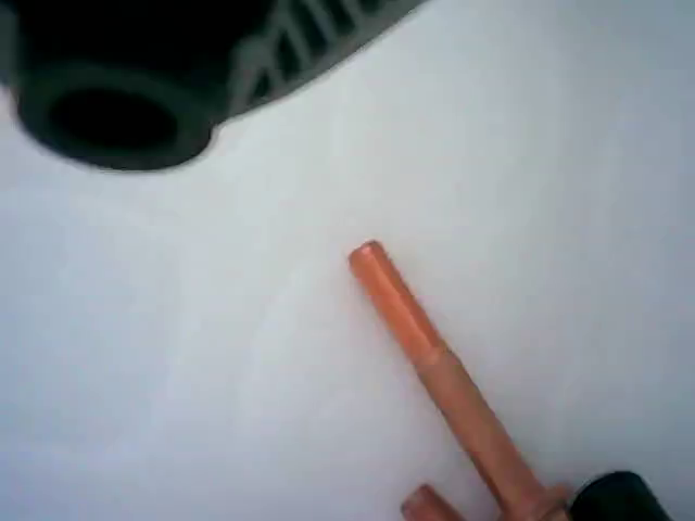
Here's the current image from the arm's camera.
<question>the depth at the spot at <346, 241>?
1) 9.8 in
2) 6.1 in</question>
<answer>1</answer>
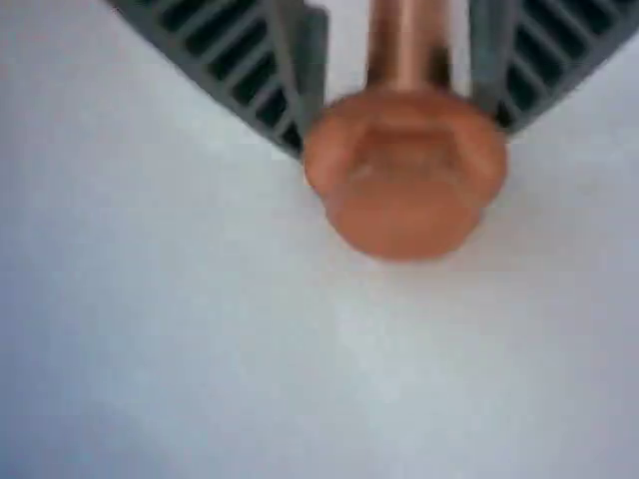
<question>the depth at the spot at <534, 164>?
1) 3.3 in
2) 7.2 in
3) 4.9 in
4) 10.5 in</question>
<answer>3</answer>
